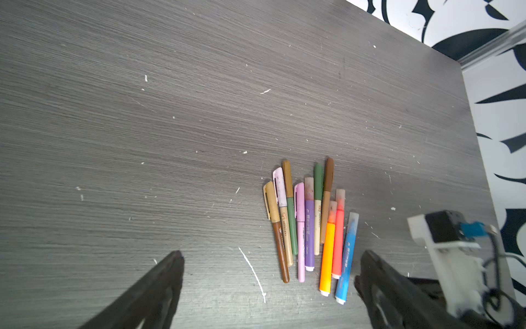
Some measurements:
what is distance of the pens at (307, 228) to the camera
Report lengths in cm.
29.3 cm.
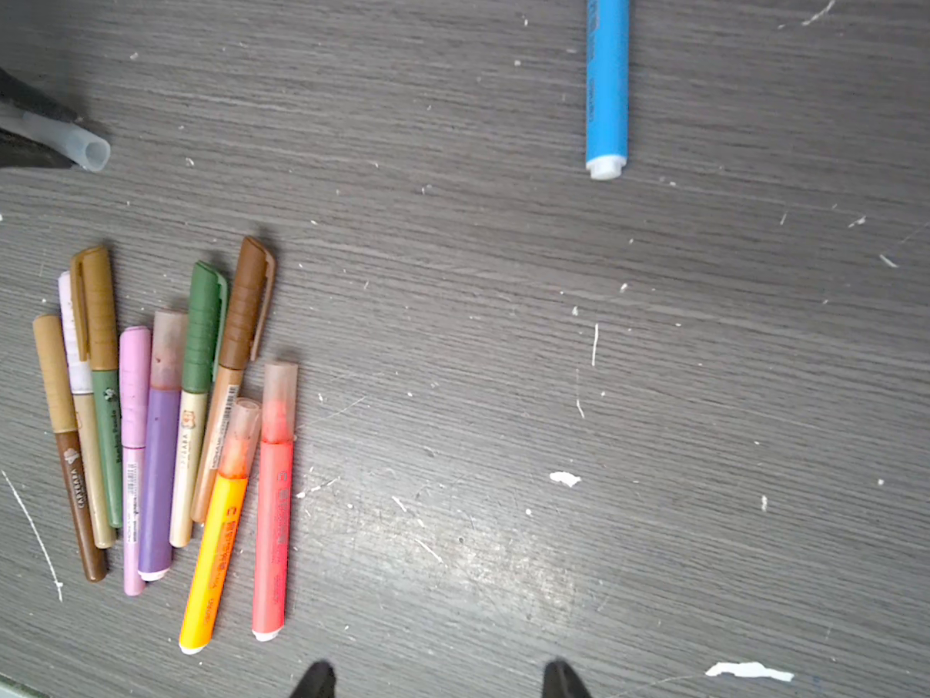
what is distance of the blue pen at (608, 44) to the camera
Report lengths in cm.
19.5 cm.
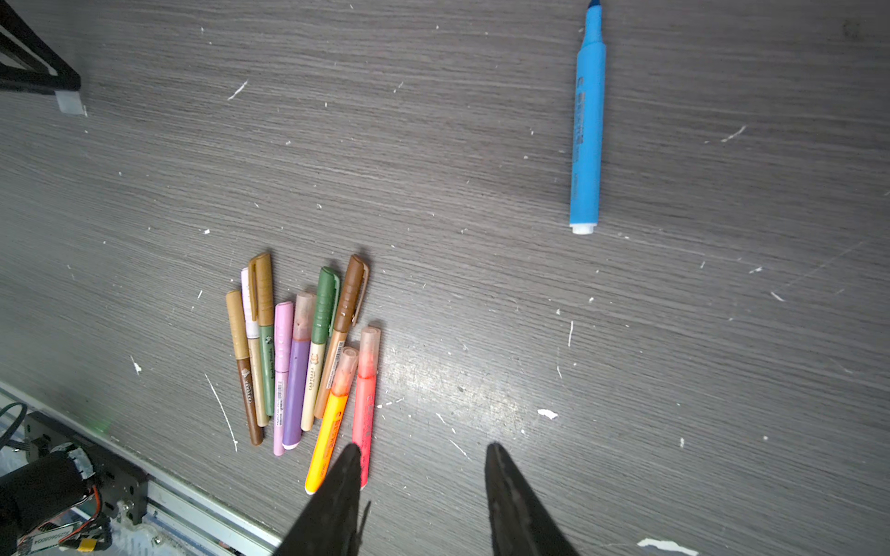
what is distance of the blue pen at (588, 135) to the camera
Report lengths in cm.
18.1 cm.
